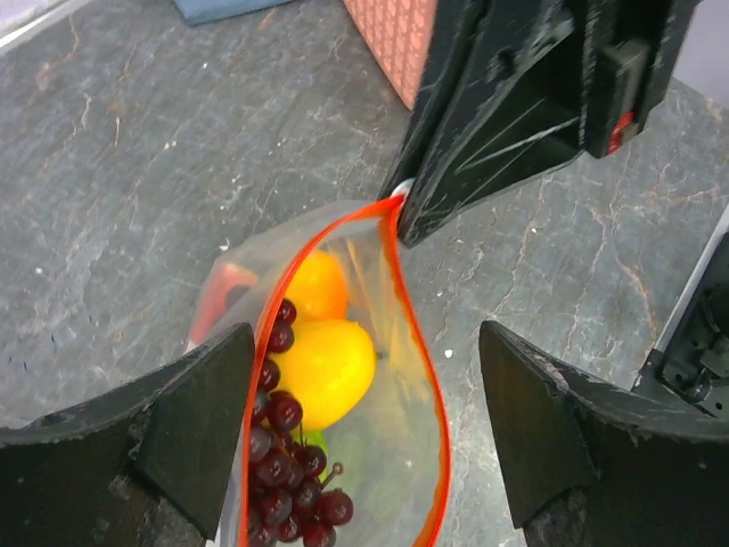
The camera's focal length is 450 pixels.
Are my fingertips within 2.7 inches of the yellow fruit at 325,370? Answer: Nope.
